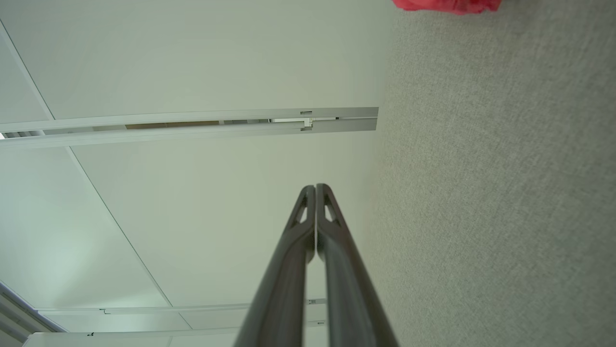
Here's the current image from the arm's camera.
Determine whether the point at (460, 20) is positioned at a distance of less than 9.8 centimetres from the camera.
Answer:
No
Determine whether the point at (134, 49) is positioned at a distance of less than 90 centimetres from the camera.
Answer:
Yes
Determine whether the point at (51, 92) is positioned at a distance of less than 50 centimetres from the camera.
Answer:
No
Determine whether the point at (136, 113) is positioned at a distance of less than 100 centimetres from the camera.
Answer:
Yes
Determine whether the point at (61, 164) is positioned at a distance of less than 40 centimetres from the camera.
Answer:
No
Determine whether the point at (125, 278) is positioned at a distance of less than 60 centimetres from the camera.
Answer:
No
If you stretched a string from the point at (136, 113) straight to the point at (144, 308), how long would it be?
Answer:
107.3 centimetres
